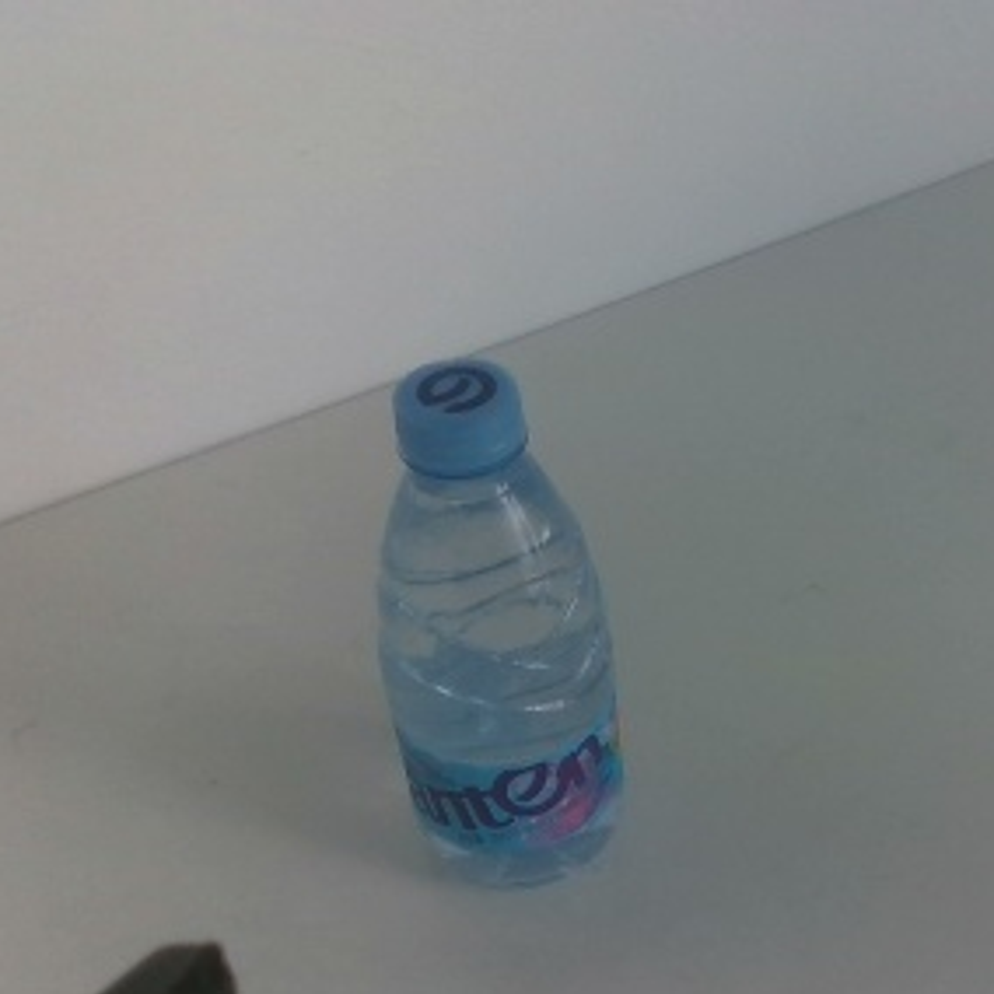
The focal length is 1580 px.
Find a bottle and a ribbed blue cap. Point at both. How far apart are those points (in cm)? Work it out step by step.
Bottle: at (495, 617), depth ≈ 41.0 cm
Ribbed blue cap: at (463, 432), depth ≈ 38.3 cm
Difference across the image ≈ 4.5 cm
Depth difference = 41.0 - 38.3 = 2.7 cm
Straight-line distance = √(difference across the image² + depth difference²) = √(4.5² + 2.7²) = 5.2 cm
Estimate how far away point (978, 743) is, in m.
0.505
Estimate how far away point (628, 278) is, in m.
0.717
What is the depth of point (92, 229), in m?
0.576
